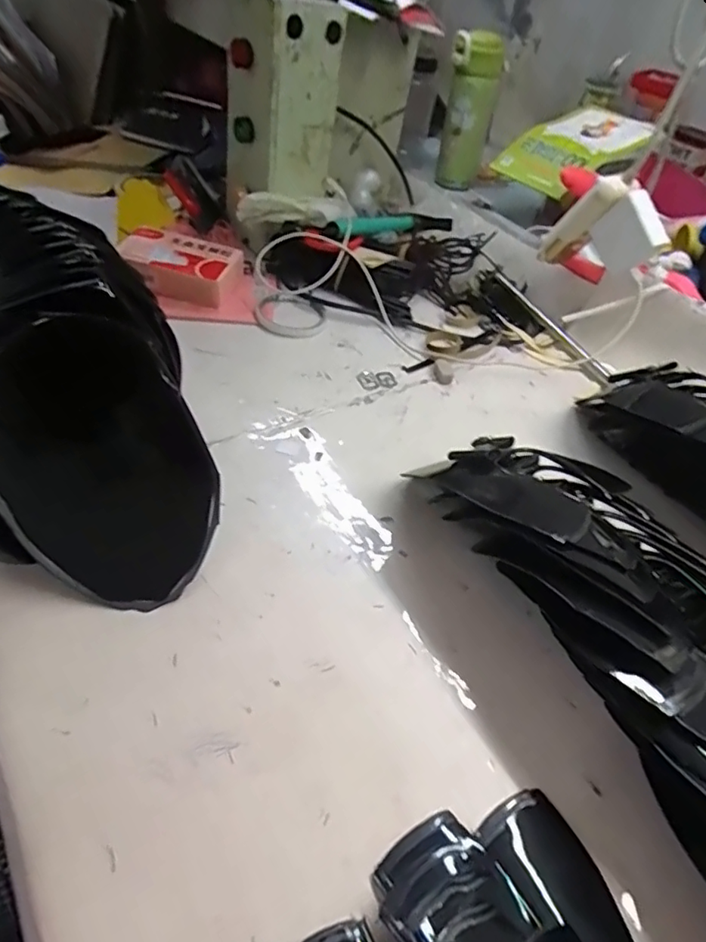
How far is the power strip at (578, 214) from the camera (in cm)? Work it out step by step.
Opposite edges: (622, 178), (544, 262)
True size ≈ 13.5 cm
Apparent size = √((622 − 544)² + (262 − 178)²) = 115 px
Focal length ≈ 570 px
Depth = focal length × true size ÷ apparent size = 570 × 13.5 ÷ 115 = 66.9 cm
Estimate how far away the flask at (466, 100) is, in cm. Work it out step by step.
Opposite edges: (481, 29), (459, 190)
True size ≈ 25.5 cm
Apparent size = √((481 − 459)² + (190 − 29)²) = 162 px
Depth = focal length × true size ÷ apparent size = 570 × 25.5 ÷ 162 = 89.7 cm
